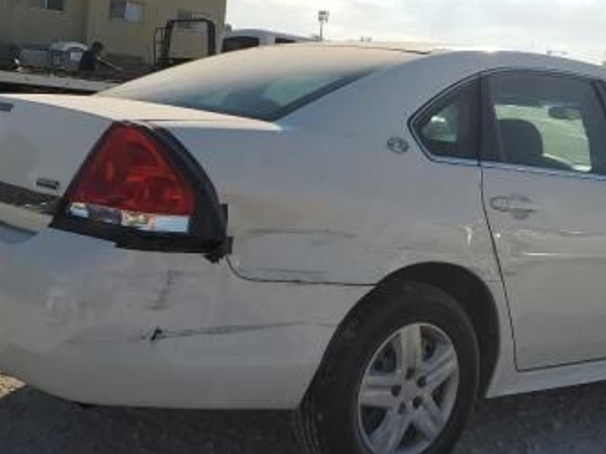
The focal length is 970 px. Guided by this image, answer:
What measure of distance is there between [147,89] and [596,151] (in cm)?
190

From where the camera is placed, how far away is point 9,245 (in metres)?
3.03

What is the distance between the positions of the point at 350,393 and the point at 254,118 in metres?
0.97

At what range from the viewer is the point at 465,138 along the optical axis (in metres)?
3.60

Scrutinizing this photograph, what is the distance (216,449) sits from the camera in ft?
12.3

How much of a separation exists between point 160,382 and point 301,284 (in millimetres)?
527

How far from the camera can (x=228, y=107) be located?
3.45 metres

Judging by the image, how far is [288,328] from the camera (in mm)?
3074

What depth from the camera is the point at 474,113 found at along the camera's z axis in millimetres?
3668

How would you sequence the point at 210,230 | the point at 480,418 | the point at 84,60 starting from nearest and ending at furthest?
1. the point at 210,230
2. the point at 480,418
3. the point at 84,60

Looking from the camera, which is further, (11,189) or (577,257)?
(577,257)

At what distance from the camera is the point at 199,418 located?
3.99 meters

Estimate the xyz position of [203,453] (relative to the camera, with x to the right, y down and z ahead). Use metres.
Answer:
(-0.38, 0.86, 3.71)

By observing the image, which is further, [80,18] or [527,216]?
[80,18]

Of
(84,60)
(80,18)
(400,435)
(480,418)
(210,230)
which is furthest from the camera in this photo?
(80,18)

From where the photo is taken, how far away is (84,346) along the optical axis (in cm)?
284

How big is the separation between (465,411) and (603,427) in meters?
1.08

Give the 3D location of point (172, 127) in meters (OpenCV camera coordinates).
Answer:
(-0.39, -0.30, 2.98)

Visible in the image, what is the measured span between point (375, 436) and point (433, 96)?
4.08 ft

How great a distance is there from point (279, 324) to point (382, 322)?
399mm

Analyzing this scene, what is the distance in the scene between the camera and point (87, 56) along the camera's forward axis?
18.6 meters

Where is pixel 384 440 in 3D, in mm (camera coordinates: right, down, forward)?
(290, 758, 3427)
